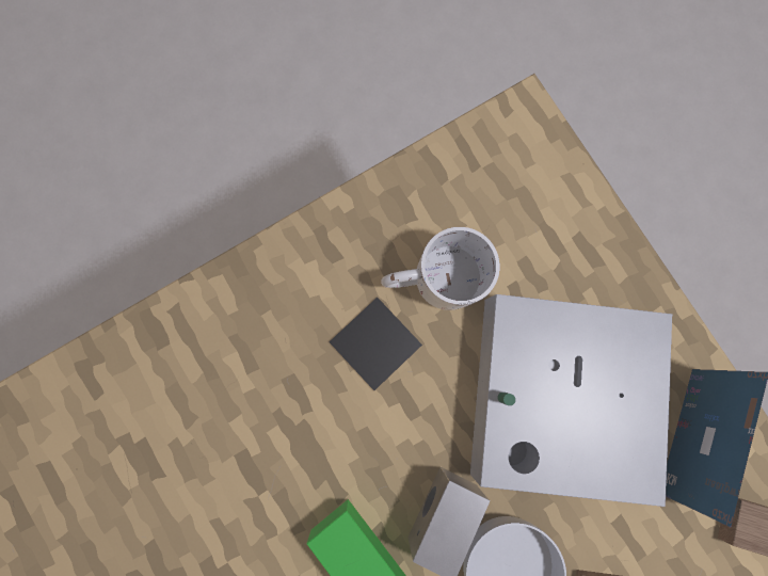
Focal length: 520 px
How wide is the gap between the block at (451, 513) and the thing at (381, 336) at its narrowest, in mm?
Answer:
around 101mm
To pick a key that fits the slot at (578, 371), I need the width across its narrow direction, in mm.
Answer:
around 8mm
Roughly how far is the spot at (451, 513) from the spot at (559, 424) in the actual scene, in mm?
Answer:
around 130mm
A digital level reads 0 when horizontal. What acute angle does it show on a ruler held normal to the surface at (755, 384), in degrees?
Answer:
around 0°
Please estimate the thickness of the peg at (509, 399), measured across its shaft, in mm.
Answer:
around 11mm
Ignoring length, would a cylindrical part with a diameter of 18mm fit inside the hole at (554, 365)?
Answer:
no
